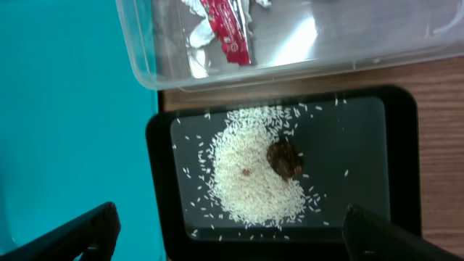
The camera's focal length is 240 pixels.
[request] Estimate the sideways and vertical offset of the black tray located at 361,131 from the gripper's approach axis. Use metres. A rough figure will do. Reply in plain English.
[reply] Aligning the claw with the black tray located at 361,131 in gripper coordinates takes 0.14 metres to the right and 0.04 metres down.
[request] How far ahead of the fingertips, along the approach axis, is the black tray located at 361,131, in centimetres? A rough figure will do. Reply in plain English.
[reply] Depth-wise, along the approach, the black tray located at 361,131 lies in front of the fingers by 16 centimetres.
